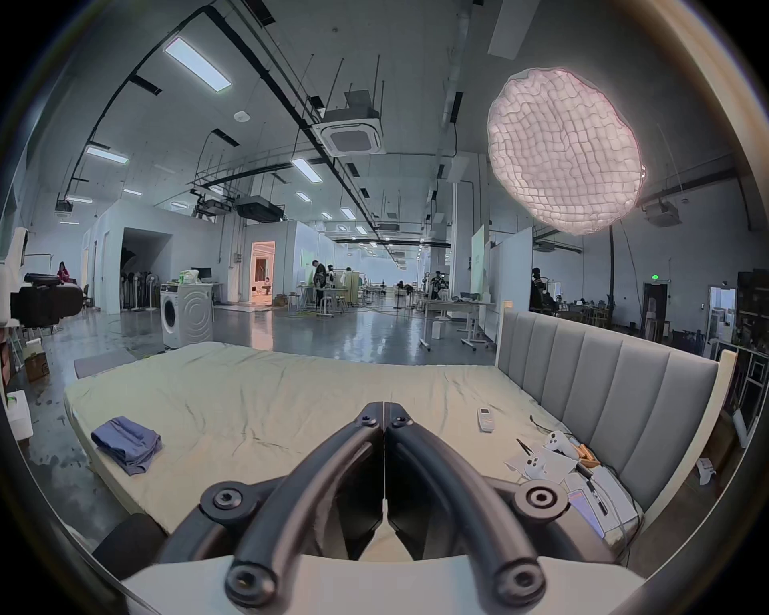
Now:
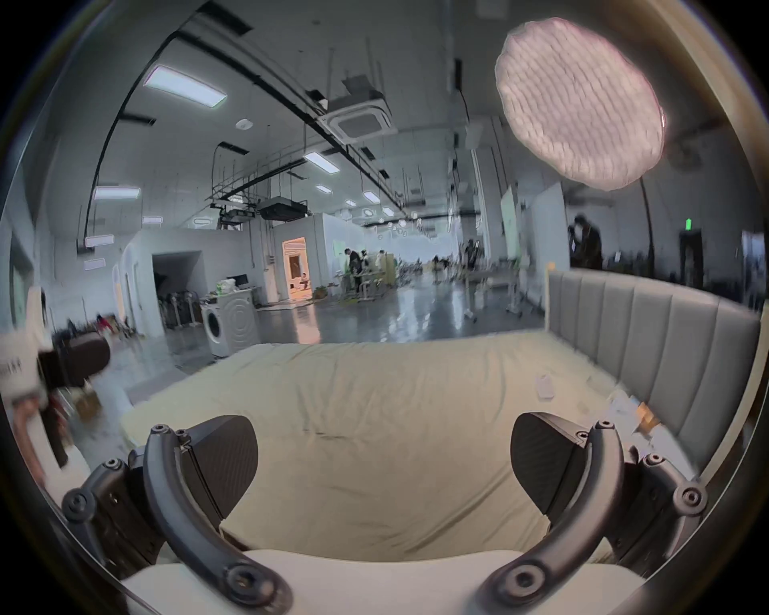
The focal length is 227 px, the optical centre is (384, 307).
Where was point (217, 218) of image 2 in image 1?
[194, 205]
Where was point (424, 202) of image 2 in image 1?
[398, 227]
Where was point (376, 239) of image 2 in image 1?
[345, 255]
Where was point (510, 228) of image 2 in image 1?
[477, 264]
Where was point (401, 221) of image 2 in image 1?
[373, 242]
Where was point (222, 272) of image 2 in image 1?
[187, 261]
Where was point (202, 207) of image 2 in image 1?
[182, 190]
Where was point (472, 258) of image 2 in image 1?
[436, 289]
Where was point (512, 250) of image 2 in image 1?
[475, 286]
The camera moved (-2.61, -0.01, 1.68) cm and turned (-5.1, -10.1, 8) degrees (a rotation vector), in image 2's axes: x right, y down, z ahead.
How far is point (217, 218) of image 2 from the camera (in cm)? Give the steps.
Match in image 1: (194, 205)
Lens distortion: too large to triangulate
Depth by eye ≈ 628.3 cm
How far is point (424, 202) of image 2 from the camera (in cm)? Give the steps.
Match in image 1: (398, 227)
Lens distortion: too large to triangulate
Depth by eye ≈ 733.4 cm
